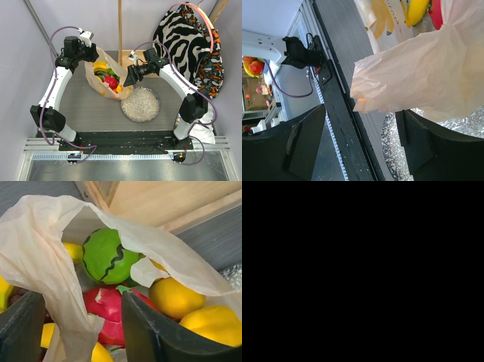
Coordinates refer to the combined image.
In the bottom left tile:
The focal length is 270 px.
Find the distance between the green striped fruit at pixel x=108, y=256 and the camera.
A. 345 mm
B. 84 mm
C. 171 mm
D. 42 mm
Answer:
A
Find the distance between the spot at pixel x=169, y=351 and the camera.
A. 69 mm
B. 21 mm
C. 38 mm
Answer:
A
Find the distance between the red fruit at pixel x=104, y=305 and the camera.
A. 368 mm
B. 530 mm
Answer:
A
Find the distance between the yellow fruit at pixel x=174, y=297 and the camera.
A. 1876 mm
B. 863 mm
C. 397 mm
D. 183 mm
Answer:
C
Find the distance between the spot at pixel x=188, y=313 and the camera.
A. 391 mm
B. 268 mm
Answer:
A
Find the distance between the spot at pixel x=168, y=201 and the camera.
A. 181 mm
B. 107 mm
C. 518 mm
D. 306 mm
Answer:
C
